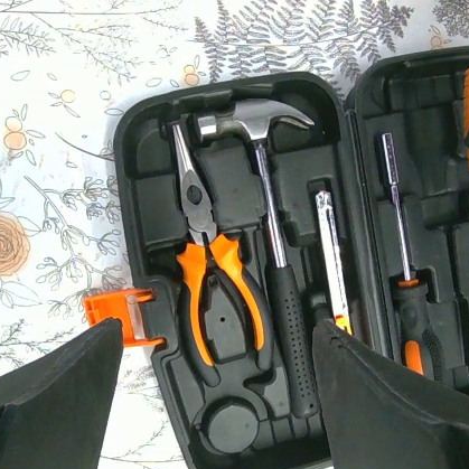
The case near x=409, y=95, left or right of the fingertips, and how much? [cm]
13.1 to the right
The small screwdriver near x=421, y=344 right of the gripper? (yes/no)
Yes.
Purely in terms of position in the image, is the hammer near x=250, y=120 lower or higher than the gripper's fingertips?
Higher.
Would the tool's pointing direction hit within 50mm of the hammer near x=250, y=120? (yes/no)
Yes.
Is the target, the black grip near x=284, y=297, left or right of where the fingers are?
right
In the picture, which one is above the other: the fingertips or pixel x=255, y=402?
The fingertips.
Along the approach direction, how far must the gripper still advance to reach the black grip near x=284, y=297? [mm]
88
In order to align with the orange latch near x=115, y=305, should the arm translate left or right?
left
